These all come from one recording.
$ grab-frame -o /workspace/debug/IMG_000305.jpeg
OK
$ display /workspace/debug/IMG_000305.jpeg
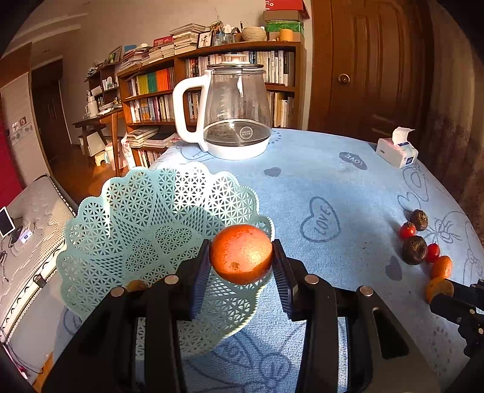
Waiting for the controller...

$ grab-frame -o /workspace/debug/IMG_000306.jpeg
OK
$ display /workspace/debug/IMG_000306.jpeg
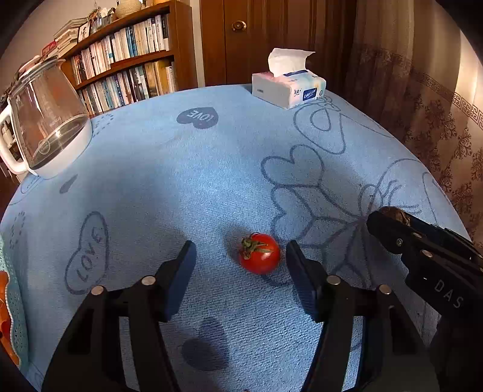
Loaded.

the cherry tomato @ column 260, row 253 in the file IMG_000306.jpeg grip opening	26 mm.
